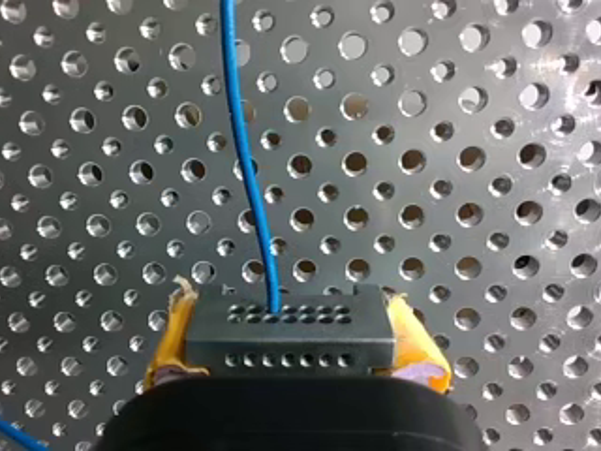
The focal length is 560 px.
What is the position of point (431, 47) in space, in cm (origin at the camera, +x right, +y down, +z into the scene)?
(4.4, -6.0, 19.4)

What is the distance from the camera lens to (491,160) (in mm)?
201

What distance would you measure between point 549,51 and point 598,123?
0.097ft

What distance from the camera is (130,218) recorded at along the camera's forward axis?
215 mm

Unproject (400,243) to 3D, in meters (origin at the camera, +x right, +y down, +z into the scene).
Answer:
(0.037, 0.007, 0.210)

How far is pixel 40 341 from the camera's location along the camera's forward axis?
0.23 m

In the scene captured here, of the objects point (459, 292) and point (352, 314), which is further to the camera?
point (459, 292)

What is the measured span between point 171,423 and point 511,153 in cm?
16.0

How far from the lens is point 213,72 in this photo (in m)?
0.20

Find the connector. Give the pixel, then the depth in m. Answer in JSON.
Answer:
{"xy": [293, 348], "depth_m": 0.116}

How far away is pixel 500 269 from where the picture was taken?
0.689 feet

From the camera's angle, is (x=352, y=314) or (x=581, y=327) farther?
(x=581, y=327)

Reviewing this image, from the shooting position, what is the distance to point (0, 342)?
0.23 metres

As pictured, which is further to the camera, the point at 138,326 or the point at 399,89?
the point at 138,326

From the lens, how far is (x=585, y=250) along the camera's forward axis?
0.21 meters

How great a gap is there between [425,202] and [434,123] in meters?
0.03

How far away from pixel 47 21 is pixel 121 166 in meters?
0.06

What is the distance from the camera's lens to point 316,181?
20.7 centimetres
